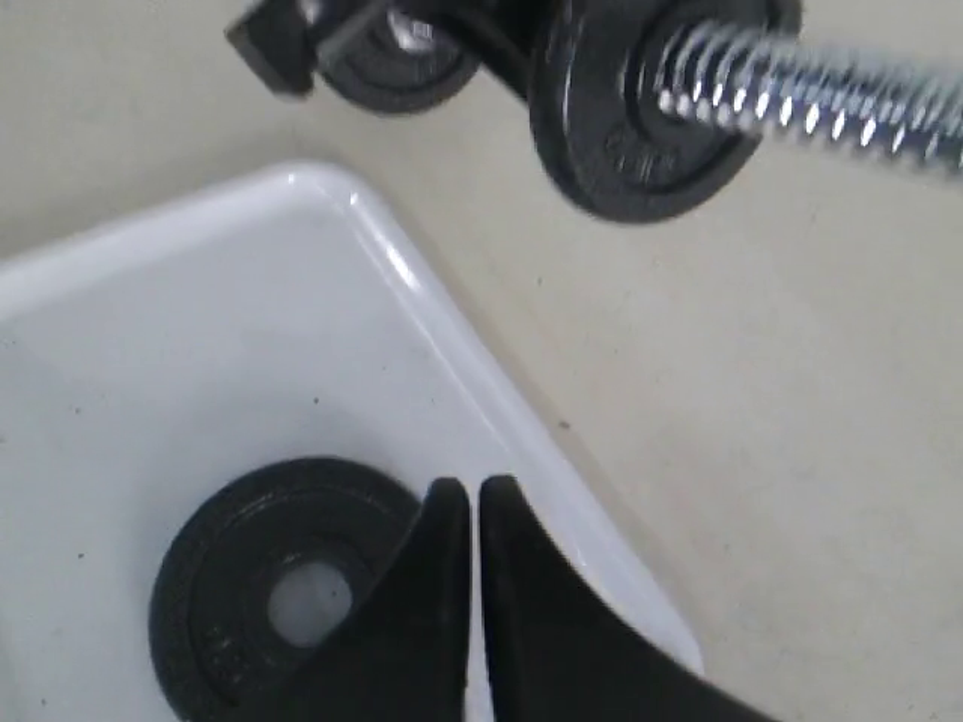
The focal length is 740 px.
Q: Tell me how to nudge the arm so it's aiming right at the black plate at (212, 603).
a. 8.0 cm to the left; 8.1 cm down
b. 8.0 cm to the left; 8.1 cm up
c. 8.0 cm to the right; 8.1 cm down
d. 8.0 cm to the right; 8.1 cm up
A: a. 8.0 cm to the left; 8.1 cm down
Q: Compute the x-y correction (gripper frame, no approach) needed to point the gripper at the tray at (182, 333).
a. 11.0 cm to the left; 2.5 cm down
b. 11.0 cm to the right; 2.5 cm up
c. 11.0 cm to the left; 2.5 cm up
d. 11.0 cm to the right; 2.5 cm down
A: a. 11.0 cm to the left; 2.5 cm down
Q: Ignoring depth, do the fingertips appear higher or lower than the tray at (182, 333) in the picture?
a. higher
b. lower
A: b. lower
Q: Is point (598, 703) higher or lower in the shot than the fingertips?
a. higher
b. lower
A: b. lower
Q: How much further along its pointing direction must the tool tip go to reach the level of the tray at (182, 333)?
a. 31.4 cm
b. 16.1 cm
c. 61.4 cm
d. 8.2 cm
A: b. 16.1 cm
